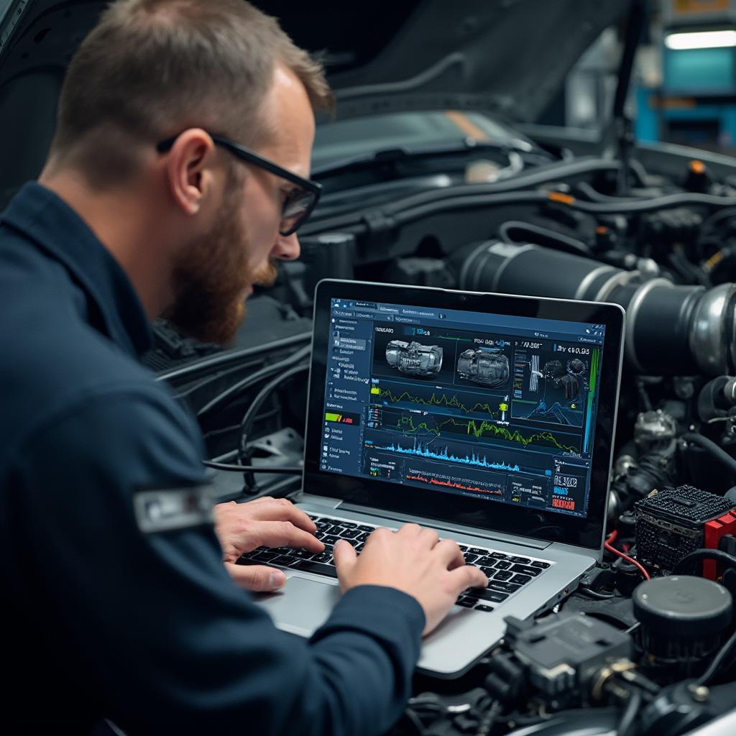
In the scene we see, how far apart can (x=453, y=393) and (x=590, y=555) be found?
260 millimetres

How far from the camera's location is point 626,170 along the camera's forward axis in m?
2.34

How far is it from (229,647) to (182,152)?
0.41 meters

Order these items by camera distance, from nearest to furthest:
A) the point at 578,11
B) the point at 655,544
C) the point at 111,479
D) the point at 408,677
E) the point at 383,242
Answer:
1. the point at 111,479
2. the point at 408,677
3. the point at 655,544
4. the point at 383,242
5. the point at 578,11

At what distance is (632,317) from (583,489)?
405mm

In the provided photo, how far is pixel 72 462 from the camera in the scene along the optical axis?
22.9 inches

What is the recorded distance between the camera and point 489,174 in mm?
2297

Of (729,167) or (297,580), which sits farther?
(729,167)

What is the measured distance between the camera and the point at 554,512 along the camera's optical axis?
1.08 metres

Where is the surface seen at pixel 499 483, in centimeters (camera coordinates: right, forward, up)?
(17, 111, -15)

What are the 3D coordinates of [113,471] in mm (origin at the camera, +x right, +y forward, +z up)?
(-170, 590, -69)

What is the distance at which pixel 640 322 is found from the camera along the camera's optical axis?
135 centimetres

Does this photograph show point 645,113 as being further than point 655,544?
Yes

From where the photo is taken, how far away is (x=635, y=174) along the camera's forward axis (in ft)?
7.80

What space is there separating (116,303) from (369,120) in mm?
1706

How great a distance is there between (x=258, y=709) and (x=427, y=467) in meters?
0.57

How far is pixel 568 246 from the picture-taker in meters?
1.81

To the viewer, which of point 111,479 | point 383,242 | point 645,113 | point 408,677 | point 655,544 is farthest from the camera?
point 645,113

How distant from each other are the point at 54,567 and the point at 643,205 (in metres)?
1.72

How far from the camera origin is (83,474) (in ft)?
1.92

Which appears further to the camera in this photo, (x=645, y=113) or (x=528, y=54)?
(x=645, y=113)

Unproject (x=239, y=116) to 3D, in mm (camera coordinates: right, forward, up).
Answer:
(-115, 793, 226)

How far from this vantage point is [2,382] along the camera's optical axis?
62cm
